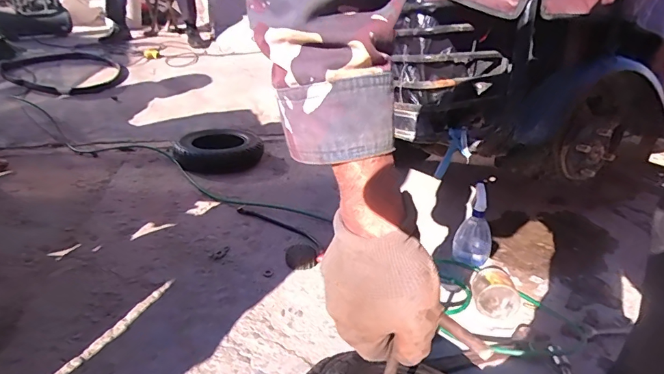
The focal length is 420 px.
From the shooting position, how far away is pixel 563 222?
4.070 feet

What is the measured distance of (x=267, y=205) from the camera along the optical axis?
1.289m

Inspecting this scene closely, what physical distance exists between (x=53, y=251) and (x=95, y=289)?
0.737 feet

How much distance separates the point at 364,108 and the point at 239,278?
0.742 m

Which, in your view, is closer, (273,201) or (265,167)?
(273,201)

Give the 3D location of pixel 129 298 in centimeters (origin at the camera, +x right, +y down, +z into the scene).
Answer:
(-41.8, 23.1, 84.6)

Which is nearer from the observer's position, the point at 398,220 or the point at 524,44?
the point at 398,220

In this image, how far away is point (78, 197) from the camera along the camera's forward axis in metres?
1.258

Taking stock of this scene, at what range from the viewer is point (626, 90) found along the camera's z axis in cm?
108.4

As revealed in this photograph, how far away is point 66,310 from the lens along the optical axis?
2.629 feet

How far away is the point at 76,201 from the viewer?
4.053ft

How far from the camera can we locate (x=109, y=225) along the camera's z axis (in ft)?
3.713

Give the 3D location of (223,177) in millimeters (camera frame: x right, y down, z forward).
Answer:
(-387, -32, 1482)

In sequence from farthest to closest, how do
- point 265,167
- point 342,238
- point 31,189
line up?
point 265,167, point 31,189, point 342,238

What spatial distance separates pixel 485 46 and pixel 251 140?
0.935 m

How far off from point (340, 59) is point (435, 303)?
0.178m

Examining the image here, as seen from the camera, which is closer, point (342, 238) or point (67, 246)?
point (342, 238)

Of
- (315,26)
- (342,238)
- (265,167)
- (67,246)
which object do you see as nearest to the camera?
(315,26)

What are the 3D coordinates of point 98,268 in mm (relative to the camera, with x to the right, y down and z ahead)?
(-534, 187, 936)

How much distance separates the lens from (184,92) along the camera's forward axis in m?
2.210

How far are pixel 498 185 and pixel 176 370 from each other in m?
1.249

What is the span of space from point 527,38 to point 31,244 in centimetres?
120.2

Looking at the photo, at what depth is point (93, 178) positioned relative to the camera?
1398 mm
